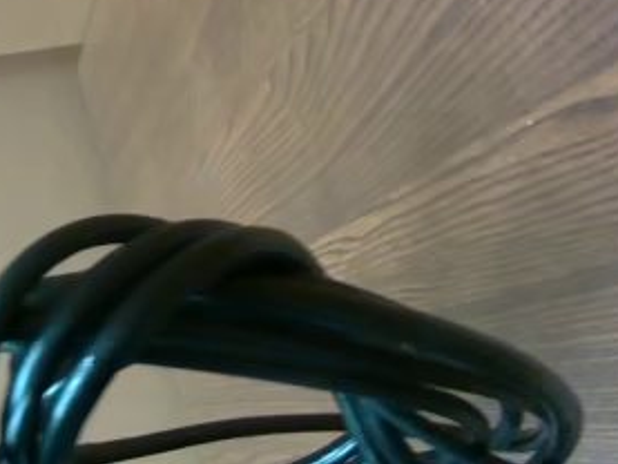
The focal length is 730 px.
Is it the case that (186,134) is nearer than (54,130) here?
Yes

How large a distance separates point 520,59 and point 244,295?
0.283 metres

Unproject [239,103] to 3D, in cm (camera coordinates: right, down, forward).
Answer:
(-5.6, -10.0, 57.8)

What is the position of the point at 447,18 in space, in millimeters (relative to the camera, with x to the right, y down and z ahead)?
(64, -101, 374)

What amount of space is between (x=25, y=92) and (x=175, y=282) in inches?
36.31

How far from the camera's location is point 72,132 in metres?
0.937

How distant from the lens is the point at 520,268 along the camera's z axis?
0.369 m

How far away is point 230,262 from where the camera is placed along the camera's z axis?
89 mm

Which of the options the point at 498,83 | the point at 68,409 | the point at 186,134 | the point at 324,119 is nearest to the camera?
the point at 68,409

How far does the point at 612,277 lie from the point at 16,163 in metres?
0.759

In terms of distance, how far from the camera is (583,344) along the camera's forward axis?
346 mm

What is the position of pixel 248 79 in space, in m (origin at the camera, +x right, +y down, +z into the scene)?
(-0.047, -0.115, 0.559)

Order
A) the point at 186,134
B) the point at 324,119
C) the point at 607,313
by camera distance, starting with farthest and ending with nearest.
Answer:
the point at 186,134, the point at 324,119, the point at 607,313

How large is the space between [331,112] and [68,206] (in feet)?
1.791

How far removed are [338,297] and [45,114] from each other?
2.995 ft

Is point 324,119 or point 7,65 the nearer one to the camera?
point 324,119

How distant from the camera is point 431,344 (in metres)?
0.105

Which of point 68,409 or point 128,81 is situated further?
point 128,81

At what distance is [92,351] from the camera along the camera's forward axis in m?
0.083

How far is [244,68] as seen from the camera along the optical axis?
1.829 feet

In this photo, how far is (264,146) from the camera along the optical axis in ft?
1.843

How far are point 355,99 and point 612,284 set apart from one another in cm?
18.7

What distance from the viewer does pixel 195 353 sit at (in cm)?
9.1
